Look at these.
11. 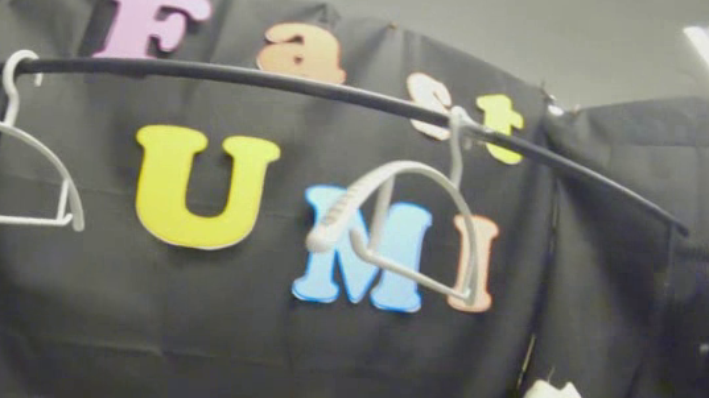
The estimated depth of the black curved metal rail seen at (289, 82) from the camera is 0.38 m.
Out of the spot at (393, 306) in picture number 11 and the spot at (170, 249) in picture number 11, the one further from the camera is the spot at (393, 306) in picture number 11.
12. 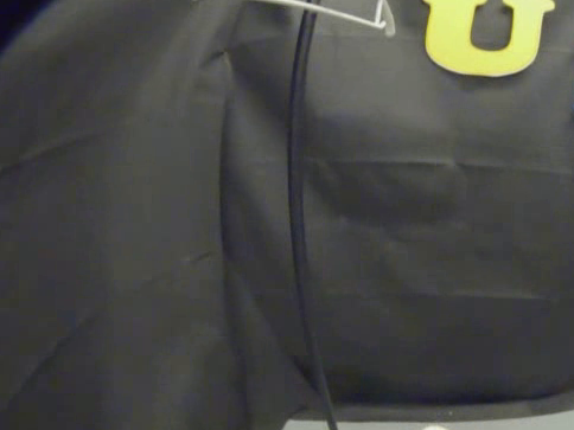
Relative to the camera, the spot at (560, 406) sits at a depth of 0.87 m.
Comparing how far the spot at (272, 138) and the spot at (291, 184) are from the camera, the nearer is the spot at (291, 184).
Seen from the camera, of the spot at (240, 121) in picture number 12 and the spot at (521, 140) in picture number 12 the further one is the spot at (240, 121) in picture number 12.
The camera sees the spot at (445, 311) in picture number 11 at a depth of 1.12 m.
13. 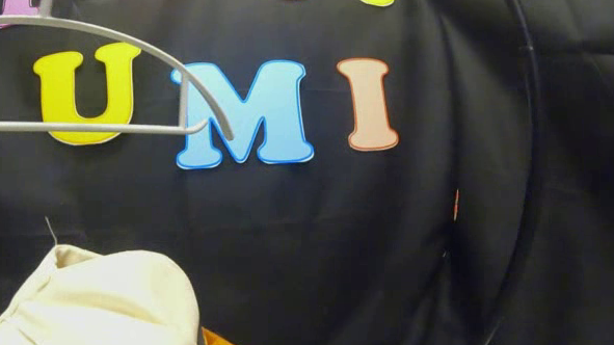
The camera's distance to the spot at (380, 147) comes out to 1.05 m.
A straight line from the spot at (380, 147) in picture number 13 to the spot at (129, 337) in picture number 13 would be 1.02 m long.
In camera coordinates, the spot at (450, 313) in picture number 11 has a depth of 1.13 m.
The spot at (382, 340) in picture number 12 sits 1.04 m from the camera.
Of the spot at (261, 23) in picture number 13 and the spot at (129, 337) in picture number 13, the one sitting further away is the spot at (261, 23) in picture number 13.
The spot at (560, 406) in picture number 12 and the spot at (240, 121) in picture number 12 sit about 1.46 m from each other.
